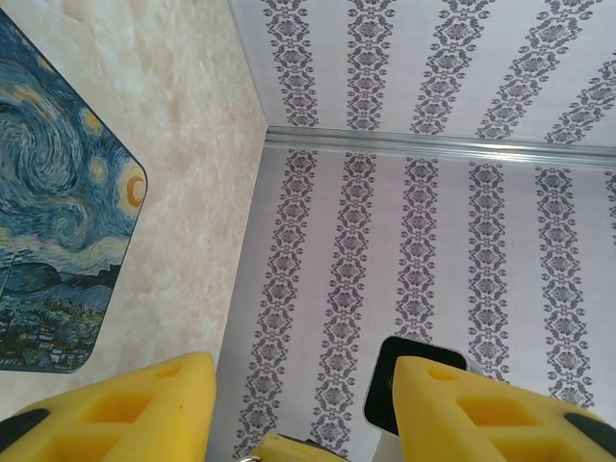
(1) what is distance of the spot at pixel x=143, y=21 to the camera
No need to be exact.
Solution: 35 cm
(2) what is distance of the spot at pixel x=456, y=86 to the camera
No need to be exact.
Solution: 68 cm
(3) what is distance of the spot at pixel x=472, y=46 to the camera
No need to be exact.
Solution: 60 cm
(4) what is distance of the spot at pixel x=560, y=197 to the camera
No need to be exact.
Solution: 77 cm
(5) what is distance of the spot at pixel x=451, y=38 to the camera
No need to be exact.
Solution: 59 cm
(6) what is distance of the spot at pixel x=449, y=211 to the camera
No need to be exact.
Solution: 79 cm
